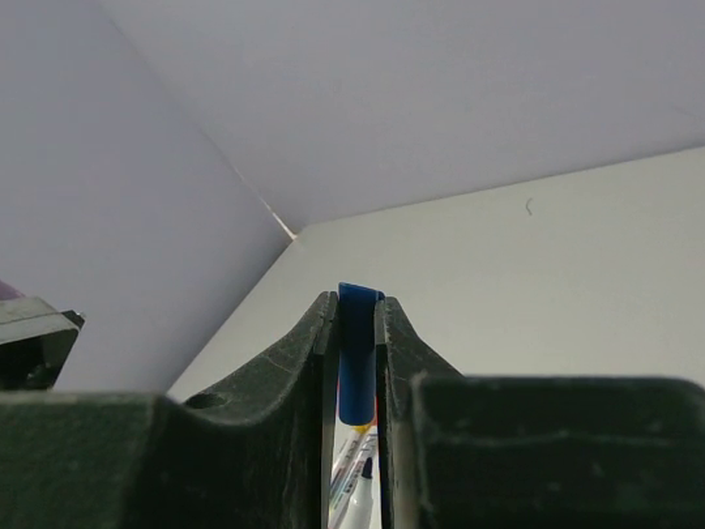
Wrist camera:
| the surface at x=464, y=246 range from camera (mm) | 625 |
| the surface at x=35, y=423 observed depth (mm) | 35 |
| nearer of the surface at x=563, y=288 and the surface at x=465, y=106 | surface at x=563, y=288 |
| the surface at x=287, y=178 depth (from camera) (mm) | 904 |
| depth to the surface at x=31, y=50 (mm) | 735 |
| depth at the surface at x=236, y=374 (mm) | 92 |
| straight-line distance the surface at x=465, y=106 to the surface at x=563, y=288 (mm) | 271 |
